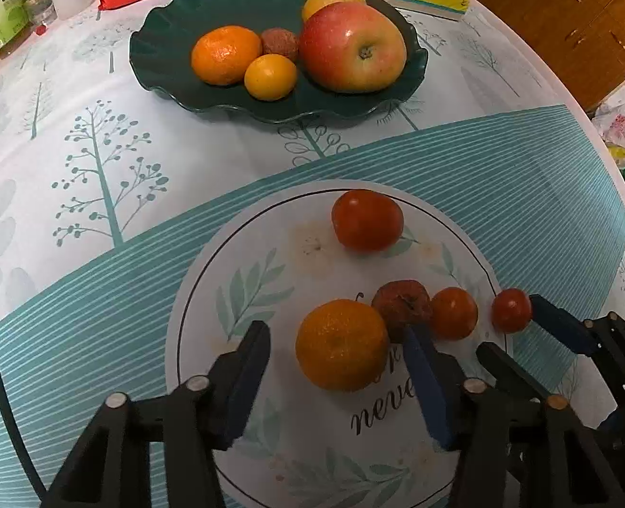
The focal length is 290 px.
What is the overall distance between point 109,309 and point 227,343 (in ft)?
0.22

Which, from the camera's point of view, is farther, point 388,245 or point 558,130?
point 558,130

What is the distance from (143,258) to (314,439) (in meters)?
0.13

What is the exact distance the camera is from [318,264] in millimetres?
151

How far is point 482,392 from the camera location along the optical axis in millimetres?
68

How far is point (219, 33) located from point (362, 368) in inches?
8.07

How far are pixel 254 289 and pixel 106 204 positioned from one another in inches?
4.09

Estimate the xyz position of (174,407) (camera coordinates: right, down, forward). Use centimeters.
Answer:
(-3.9, 4.2, 6.7)

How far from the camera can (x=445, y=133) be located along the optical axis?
200mm

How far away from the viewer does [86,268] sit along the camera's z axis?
0.13 meters

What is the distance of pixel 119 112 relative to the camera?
158 mm

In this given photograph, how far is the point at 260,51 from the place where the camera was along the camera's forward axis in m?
0.15

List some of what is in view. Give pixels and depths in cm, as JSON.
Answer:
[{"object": "wrinkled dark red fruit", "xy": [403, 303], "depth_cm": 12.6}, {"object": "mandarin", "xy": [341, 343], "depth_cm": 10.9}, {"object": "dark green bowl", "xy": [161, 74], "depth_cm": 14.7}, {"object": "apple", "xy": [352, 46], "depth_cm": 14.1}]

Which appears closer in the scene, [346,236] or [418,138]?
[346,236]

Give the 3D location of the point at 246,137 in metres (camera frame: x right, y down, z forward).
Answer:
(-0.041, -0.071, 0.167)

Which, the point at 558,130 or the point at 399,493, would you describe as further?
the point at 558,130

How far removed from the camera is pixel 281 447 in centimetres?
12.1

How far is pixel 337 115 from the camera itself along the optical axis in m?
0.15
